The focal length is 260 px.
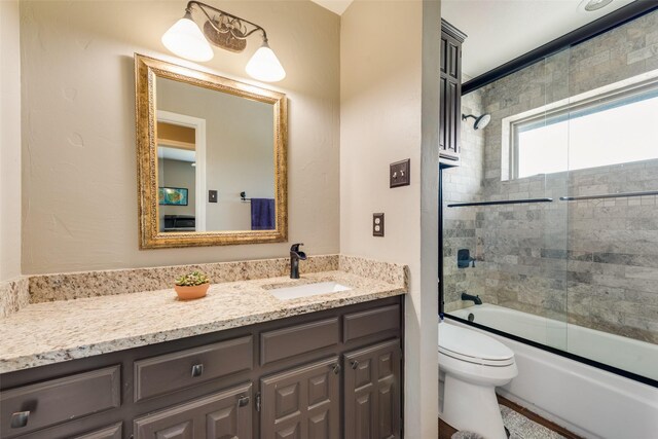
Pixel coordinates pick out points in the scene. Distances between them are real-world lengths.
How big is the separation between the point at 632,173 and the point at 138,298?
3.18 metres

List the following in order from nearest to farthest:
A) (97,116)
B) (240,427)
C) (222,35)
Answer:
(240,427)
(97,116)
(222,35)

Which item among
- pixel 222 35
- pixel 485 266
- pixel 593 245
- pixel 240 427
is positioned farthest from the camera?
pixel 485 266

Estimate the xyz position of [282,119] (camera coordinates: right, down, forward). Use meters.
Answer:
(-0.28, -0.60, 1.53)

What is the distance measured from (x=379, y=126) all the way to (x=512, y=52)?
171 cm

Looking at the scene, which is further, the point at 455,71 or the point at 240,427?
the point at 455,71

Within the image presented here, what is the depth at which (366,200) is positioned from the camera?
1541 mm

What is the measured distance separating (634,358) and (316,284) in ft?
7.10

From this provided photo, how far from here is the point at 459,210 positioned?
243cm

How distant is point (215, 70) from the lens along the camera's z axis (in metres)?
1.37

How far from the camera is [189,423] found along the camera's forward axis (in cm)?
81

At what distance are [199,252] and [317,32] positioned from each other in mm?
1563

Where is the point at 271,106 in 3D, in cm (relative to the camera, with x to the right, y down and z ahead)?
(-34, -67, 152)

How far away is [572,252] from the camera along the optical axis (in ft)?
6.88

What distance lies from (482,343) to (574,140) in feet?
6.16

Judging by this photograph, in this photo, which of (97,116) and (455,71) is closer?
(97,116)

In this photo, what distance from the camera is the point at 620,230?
189 cm

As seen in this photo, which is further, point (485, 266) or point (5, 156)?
point (485, 266)

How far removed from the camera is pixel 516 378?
5.74 feet

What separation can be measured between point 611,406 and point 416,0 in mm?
2334

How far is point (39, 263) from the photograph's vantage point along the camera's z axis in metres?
1.01

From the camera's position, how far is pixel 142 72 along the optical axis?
1.18 meters

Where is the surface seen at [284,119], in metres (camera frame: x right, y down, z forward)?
(-0.27, -0.60, 1.54)
